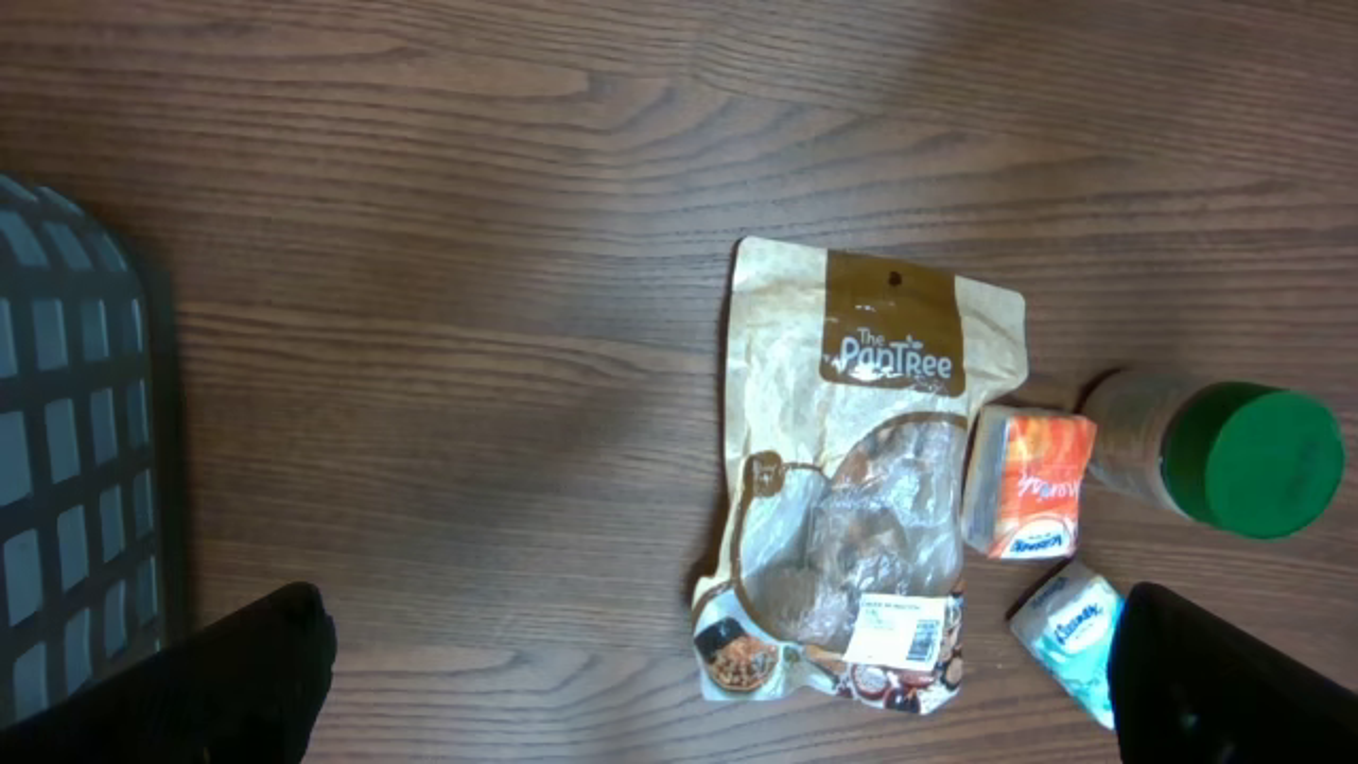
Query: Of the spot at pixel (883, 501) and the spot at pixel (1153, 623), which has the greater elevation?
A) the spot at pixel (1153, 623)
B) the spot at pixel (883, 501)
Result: A
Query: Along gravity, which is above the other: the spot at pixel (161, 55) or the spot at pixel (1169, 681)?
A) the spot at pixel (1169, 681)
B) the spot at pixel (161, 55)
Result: A
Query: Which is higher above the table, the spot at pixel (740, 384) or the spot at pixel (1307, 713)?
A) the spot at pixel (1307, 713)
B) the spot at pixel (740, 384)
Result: A
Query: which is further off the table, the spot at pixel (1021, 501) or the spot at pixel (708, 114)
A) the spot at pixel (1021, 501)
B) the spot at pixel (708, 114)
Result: A
